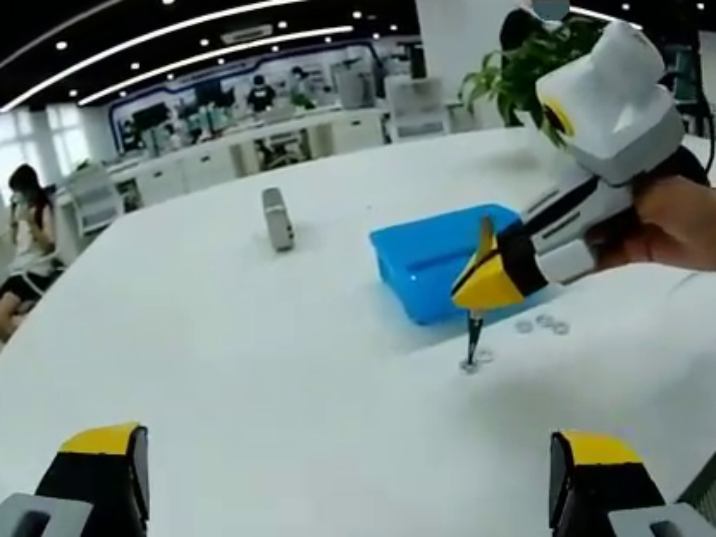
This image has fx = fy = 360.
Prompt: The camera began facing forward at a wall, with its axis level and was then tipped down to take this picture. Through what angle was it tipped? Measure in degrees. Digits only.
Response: 28

